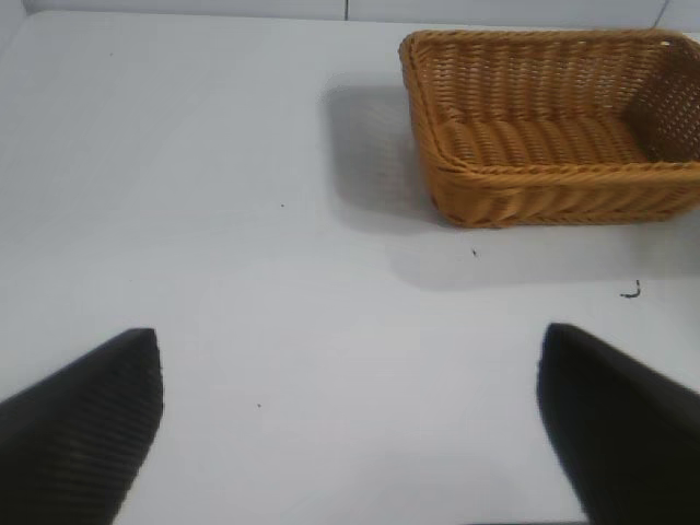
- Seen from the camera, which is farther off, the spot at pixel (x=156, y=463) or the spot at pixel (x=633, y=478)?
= spot at pixel (x=156, y=463)
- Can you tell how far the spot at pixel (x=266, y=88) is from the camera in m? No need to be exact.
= 0.59
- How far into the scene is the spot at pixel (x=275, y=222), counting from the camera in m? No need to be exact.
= 0.47
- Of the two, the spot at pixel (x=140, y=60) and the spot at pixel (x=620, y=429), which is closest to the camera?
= spot at pixel (x=620, y=429)
